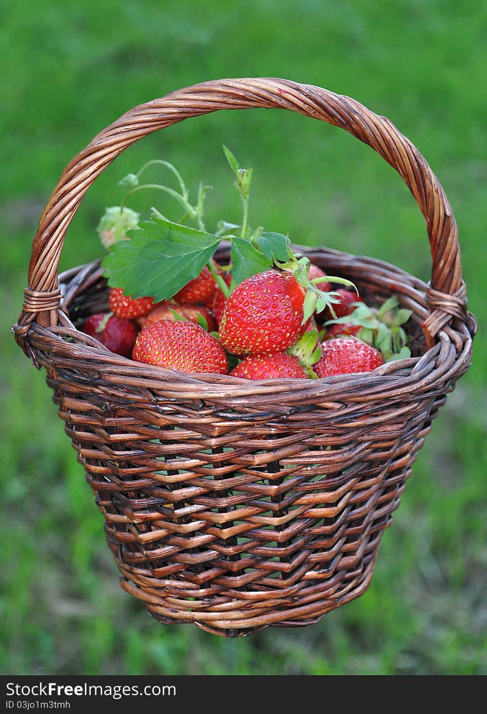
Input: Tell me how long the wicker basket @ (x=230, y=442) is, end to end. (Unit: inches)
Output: 8.6
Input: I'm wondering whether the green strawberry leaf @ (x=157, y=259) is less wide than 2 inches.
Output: yes
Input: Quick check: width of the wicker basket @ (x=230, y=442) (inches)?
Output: 5.8
